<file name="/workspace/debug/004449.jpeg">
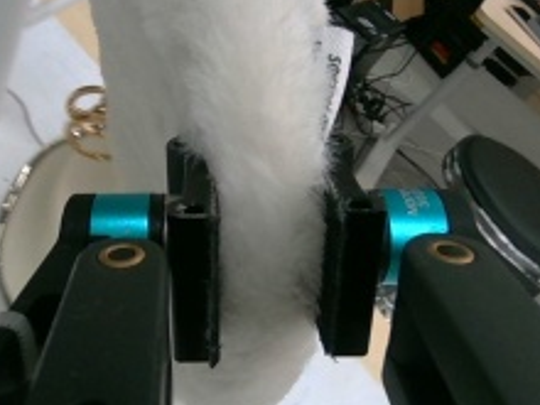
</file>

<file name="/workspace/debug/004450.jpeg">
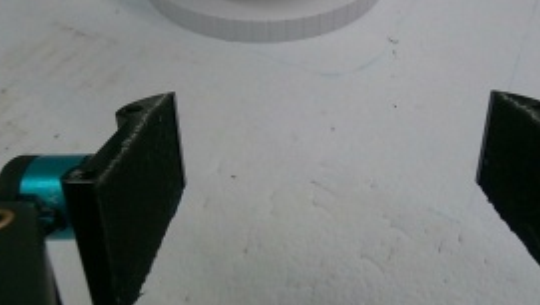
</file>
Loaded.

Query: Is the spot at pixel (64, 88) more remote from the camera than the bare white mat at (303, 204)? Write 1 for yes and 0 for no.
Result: 1
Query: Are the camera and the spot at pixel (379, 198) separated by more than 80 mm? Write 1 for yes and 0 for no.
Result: 1
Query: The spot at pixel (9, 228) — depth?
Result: Approximately 69 mm.
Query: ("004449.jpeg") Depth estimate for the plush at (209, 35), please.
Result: 96 mm.
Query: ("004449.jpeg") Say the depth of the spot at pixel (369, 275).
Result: About 92 mm.
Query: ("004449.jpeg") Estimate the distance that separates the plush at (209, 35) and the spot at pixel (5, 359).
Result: Roughly 64 mm in a straight line.
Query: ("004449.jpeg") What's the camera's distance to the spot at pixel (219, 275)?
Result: It's 98 mm away.
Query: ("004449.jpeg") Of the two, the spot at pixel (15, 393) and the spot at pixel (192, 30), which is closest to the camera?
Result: It's the spot at pixel (15, 393).
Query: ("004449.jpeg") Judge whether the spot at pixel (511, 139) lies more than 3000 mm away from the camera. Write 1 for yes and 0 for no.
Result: 0
